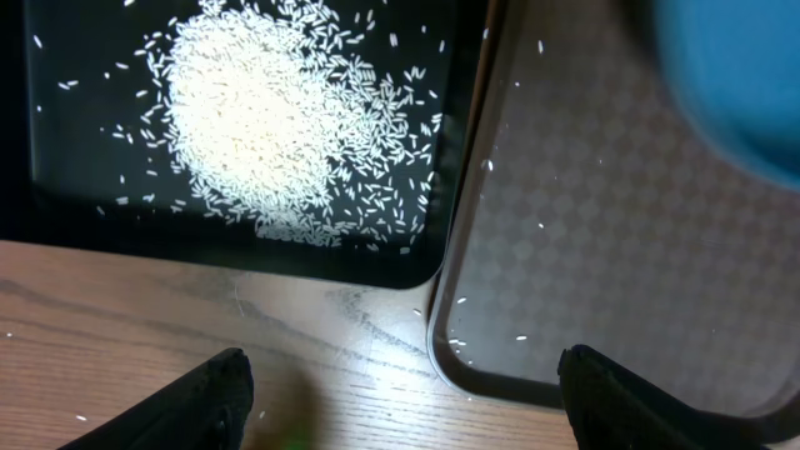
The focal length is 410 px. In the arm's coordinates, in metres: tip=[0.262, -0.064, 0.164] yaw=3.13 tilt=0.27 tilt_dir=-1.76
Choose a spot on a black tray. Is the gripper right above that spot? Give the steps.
Black tray: at (90, 30)
Where the gripper would land: (388, 228)
Gap right in the image ≈ -0.173 m
Gap up in the image ≈ 0.118 m
Image right, in the arm's axes = (cos(yaw), sin(yaw)) = (cos(3.13), sin(3.13)) = (-1.000, 0.012)
Image up, in the arm's axes = (-sin(yaw), cos(yaw)) = (-0.012, -1.000)
Move = gap right × image right + gap up × image up = -0.173 × (-1.000, 0.012) + 0.118 × (-0.012, -1.000) = (0.172, -0.120) m
Target = tip + move = (0.262, -0.064) + (0.172, -0.120) = (0.434, -0.184) m
Length of the move = √(0.172² + (-0.120)²) = 0.210 m
Lined up (within 0.02 m)? 0.210 ≥ 0.02, so no
